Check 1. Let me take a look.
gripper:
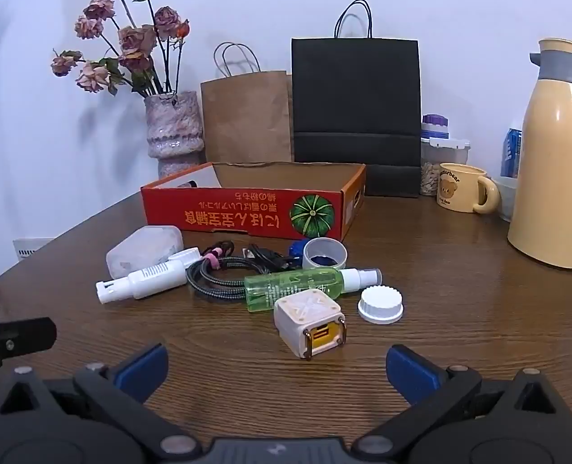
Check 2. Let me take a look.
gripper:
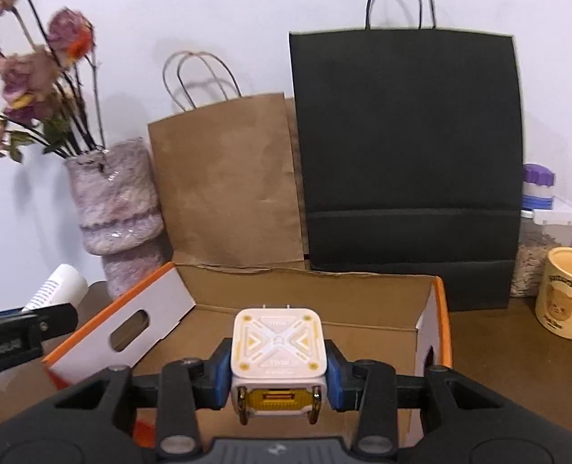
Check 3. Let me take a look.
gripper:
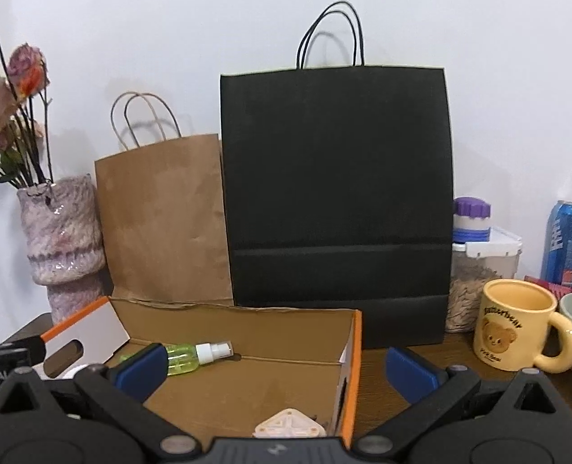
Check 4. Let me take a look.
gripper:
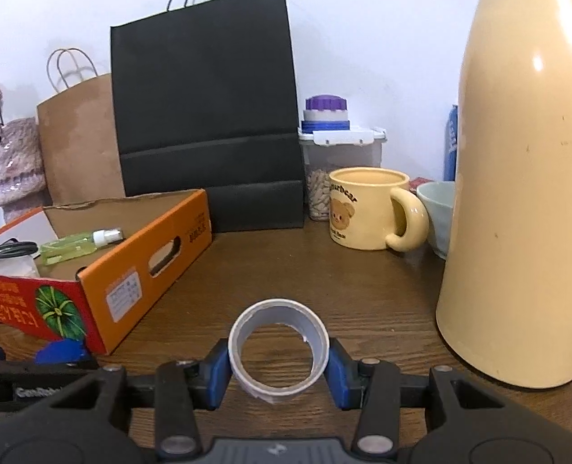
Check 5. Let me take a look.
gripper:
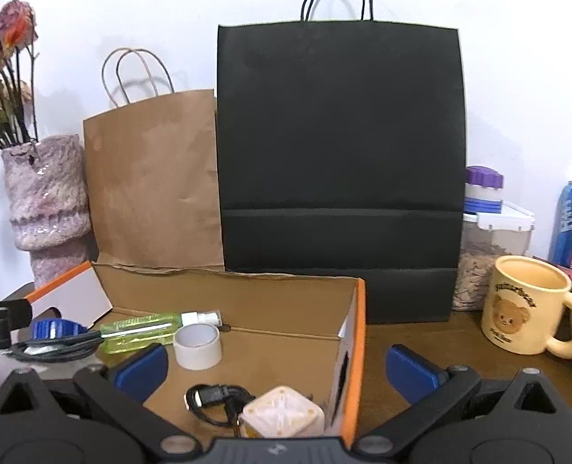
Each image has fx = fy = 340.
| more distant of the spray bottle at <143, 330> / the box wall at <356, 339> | the spray bottle |
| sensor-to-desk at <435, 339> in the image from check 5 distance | 314 mm |
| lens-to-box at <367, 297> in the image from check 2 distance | 351 mm |
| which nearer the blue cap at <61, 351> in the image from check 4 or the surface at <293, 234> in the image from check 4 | the blue cap at <61, 351> in the image from check 4 |
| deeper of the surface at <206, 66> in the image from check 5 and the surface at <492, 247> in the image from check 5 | the surface at <206, 66> in the image from check 5 |
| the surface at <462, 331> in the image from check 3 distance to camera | 381 mm |
